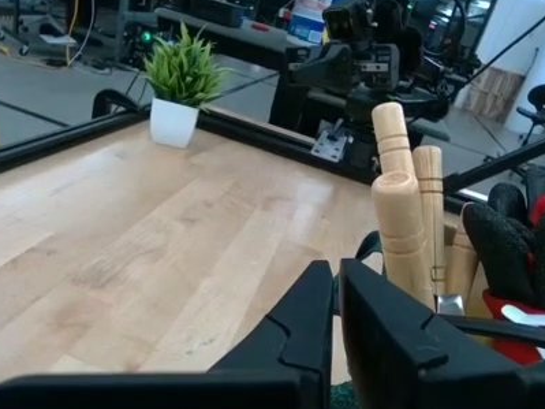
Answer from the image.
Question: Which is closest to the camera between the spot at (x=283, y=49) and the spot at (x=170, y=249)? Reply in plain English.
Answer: In the comparison between the spot at (x=283, y=49) and the spot at (x=170, y=249), the closer to the camera is the spot at (x=170, y=249).

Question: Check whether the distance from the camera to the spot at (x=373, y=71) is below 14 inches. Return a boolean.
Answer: false

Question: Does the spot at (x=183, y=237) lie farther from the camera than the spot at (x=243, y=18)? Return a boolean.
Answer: false

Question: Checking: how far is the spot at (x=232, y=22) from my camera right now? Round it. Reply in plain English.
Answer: The estimated depth of the spot at (x=232, y=22) from the camera is 44 inches.

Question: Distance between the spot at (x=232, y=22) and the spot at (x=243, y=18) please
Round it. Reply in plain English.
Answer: Straight-line distance, the spot at (x=232, y=22) to the spot at (x=243, y=18): 6 inches.

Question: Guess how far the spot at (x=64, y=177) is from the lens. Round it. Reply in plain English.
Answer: Measured from the camera, the spot at (x=64, y=177) is 20 inches away.

